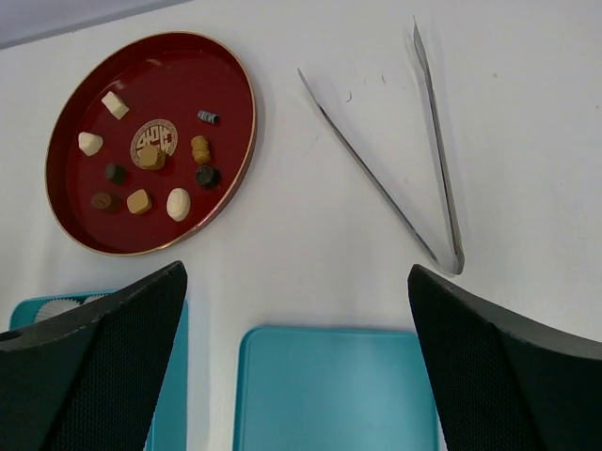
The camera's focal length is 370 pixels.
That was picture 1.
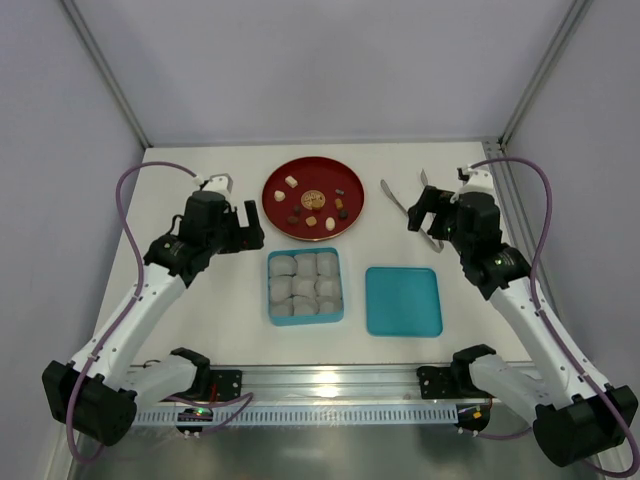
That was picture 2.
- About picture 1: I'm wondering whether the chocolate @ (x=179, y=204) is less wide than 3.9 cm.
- Yes
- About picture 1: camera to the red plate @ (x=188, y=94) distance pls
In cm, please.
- Approximately 47.4 cm.
